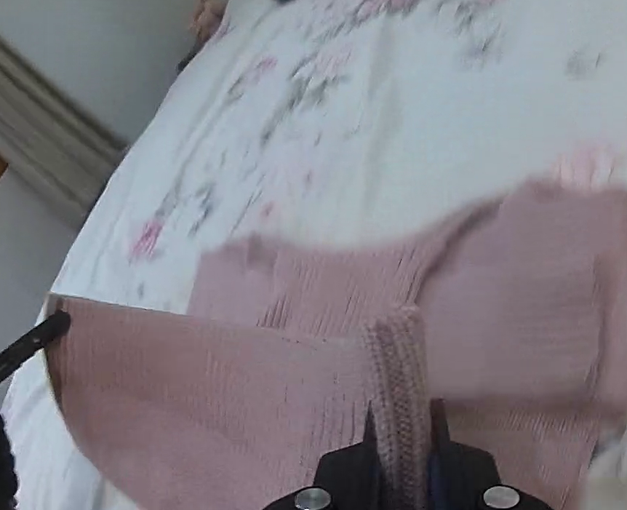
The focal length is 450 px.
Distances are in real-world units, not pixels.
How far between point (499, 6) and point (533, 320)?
19.36 inches

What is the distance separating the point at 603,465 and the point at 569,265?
0.438ft

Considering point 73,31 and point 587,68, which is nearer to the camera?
point 587,68

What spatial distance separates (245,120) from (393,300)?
53.9 cm

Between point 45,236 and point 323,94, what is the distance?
3.949 feet

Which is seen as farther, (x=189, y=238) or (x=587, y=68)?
(x=189, y=238)

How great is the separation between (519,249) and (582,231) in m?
0.048

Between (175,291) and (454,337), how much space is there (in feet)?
1.359

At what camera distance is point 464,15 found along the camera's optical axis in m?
0.566

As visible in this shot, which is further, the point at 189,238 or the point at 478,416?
the point at 189,238

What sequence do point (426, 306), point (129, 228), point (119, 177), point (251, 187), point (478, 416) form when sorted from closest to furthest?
point (478, 416), point (426, 306), point (251, 187), point (129, 228), point (119, 177)

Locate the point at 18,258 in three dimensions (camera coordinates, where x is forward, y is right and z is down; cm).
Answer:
(129.6, -102.5, -1.6)

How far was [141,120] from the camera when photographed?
5.245ft

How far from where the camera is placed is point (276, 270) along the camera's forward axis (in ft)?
1.580

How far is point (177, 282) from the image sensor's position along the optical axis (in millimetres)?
605

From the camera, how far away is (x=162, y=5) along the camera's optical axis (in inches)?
65.28

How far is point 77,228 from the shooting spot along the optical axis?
4.724 ft

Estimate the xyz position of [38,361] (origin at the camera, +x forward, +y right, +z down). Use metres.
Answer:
(0.782, -0.580, 0.195)

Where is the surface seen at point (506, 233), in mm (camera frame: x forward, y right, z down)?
(308, 141, -17)

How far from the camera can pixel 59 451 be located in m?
0.567

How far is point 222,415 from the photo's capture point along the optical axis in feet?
0.730

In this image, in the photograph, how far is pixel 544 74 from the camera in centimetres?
38.7

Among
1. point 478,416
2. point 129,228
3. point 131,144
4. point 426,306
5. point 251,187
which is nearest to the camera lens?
point 478,416
